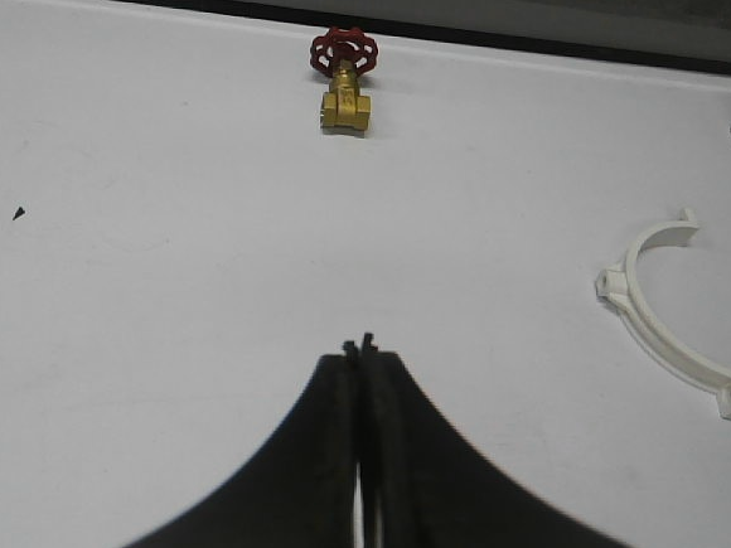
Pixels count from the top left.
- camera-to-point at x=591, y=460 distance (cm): 33.9
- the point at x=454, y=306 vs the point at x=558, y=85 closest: point at x=454, y=306
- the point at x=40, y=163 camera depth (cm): 39.1
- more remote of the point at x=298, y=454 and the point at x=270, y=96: point at x=270, y=96
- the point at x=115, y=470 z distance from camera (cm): 29.4
